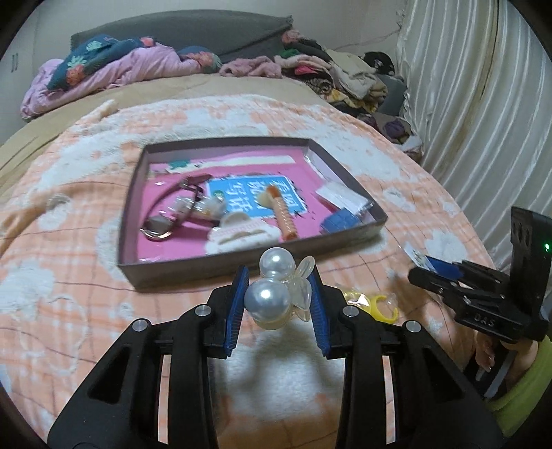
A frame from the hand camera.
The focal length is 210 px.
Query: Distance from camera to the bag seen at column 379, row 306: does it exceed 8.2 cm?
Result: Yes.
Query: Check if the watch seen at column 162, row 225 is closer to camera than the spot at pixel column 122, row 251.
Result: No.
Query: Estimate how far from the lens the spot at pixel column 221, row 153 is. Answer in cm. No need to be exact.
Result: Approx. 34 cm.
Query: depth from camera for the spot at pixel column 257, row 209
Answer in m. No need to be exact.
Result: Approx. 0.26 m.
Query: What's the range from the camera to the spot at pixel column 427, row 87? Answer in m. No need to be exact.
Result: Approx. 1.17 m.
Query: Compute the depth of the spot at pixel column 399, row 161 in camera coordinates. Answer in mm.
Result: Approx. 502 mm.
